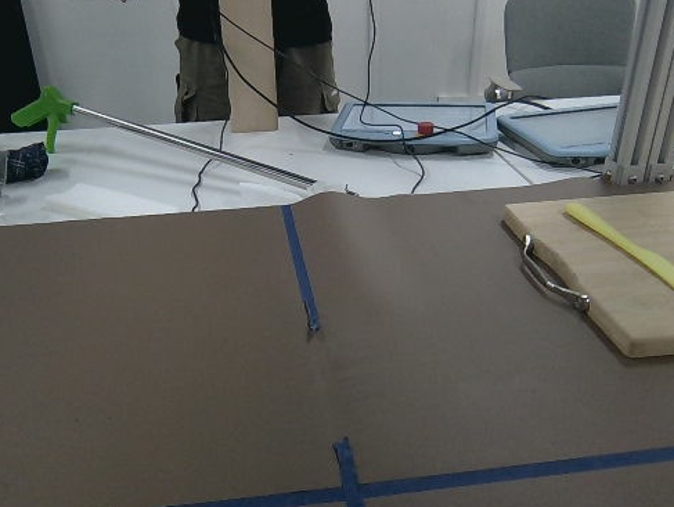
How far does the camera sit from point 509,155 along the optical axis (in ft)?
3.726

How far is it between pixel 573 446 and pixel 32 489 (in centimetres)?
31.7

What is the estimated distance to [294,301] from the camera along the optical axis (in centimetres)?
53.1

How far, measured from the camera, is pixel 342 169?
108.3cm

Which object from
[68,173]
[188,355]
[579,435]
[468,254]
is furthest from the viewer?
[68,173]

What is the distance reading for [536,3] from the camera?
2.150m

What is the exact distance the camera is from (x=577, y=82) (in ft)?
7.385

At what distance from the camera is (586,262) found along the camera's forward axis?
0.547 m

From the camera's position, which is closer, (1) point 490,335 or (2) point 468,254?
(1) point 490,335

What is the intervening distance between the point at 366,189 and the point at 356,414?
632mm

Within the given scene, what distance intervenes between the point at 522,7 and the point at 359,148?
129.2cm

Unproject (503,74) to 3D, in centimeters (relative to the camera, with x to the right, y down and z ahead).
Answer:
(67.9, -73.4, 268.8)

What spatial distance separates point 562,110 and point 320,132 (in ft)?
1.509

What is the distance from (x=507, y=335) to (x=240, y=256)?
25.2 cm

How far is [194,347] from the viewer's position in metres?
0.476

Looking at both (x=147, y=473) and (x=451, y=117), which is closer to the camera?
(x=147, y=473)

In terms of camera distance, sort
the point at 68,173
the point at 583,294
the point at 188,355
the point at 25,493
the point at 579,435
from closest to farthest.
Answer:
the point at 25,493 → the point at 579,435 → the point at 188,355 → the point at 583,294 → the point at 68,173

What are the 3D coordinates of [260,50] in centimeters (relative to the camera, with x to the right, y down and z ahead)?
(-14.2, -37.9, 120.5)

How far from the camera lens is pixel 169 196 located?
0.991 m

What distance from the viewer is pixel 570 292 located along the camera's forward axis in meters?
0.517

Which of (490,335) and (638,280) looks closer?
(490,335)

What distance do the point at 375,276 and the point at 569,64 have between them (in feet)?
6.482

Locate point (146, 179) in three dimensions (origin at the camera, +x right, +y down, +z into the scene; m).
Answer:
(-0.317, -0.123, 1.057)
